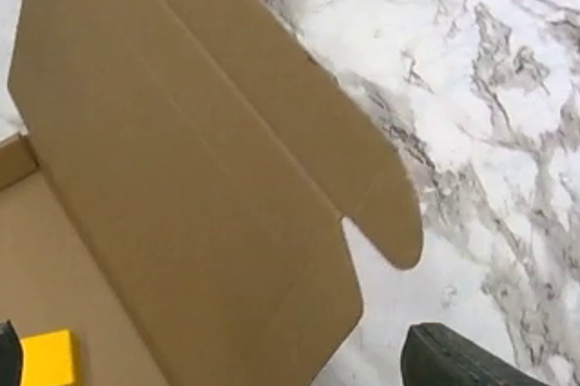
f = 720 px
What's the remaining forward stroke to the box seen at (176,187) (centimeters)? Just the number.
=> 11.8
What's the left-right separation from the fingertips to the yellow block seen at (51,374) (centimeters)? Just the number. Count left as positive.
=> +8.3
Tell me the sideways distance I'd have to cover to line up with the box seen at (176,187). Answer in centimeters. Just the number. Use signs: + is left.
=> +1.7
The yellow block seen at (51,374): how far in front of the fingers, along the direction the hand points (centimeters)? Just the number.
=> 9.1
